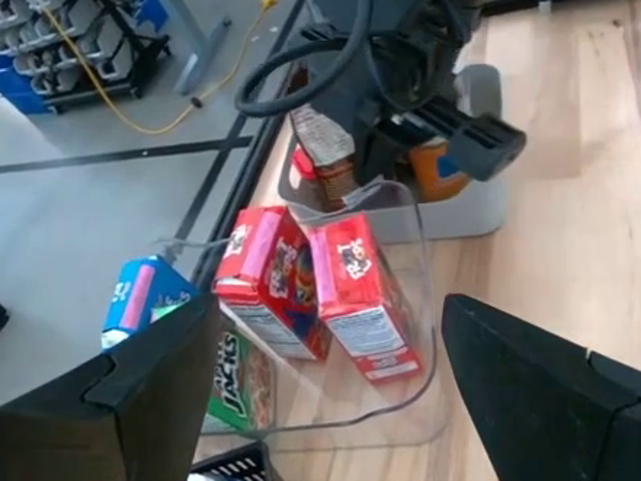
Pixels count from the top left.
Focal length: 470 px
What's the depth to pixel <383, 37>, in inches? 10.6
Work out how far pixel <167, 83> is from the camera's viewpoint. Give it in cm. 296.1
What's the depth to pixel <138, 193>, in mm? 2352
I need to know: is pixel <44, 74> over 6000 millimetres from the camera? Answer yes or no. No
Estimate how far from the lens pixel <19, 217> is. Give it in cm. 269.9
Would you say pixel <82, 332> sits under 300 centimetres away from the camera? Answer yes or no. Yes
